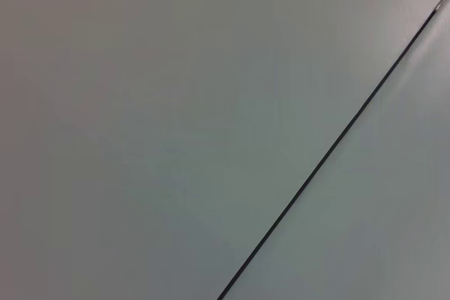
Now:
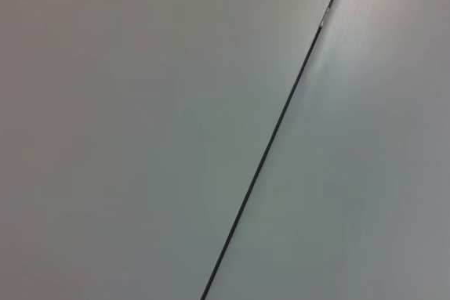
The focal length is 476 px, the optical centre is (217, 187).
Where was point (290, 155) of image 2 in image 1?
[374, 132]
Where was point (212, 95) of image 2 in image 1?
[310, 55]
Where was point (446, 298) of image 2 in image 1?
out of view
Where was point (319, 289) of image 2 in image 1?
[371, 266]
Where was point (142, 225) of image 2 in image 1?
[218, 165]
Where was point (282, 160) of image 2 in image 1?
[365, 135]
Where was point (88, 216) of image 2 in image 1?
[171, 144]
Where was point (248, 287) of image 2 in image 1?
[304, 247]
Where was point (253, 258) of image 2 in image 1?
[314, 222]
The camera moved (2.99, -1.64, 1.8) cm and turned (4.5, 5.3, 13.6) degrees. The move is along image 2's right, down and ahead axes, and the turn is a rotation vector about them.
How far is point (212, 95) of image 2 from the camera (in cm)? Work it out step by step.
In image 1: (310, 55)
Lens distortion: small
Without the rotation = (310, 55) rotated by (-4.5, -5.3, -13.6) degrees = (236, 83)
Shift in x = 236 - 212 = 24 px
Pixels from centre = 236 - 217 = 19 px
Depth = (focal length × move right - pixels from centre × move ahead) / shift = (476 × 2.99 - 19 × 1.8) / 24 = (1423.24 - 34.2) / 24 = 1389.04 / 24 = 57.9 cm
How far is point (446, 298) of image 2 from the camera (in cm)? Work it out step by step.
In image 1: out of view, so can't triangulate
Estimated depth ≈ 50.8 cm
